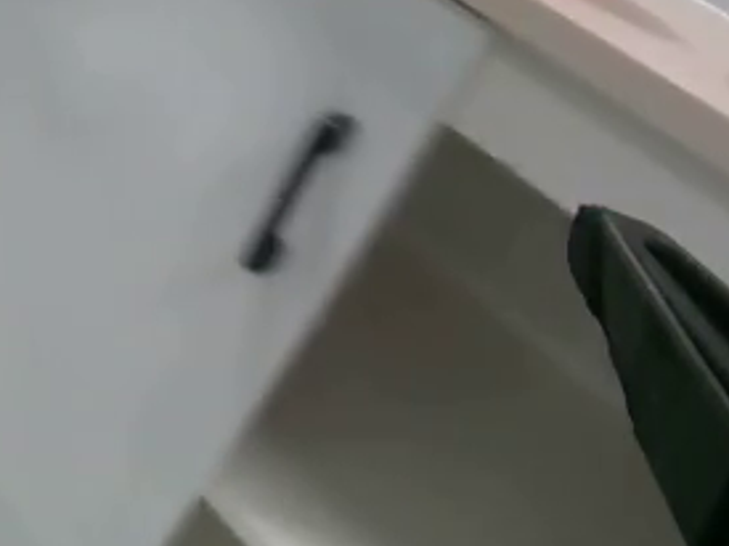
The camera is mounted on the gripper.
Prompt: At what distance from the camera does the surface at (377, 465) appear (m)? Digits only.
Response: 0.706

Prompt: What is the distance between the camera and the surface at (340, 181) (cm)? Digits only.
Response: 46.8

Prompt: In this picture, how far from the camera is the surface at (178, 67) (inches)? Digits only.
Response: 19.9

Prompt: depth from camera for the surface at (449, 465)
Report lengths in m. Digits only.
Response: 0.758

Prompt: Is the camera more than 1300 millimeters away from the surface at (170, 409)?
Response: No

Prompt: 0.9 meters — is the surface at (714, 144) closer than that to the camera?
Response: Yes

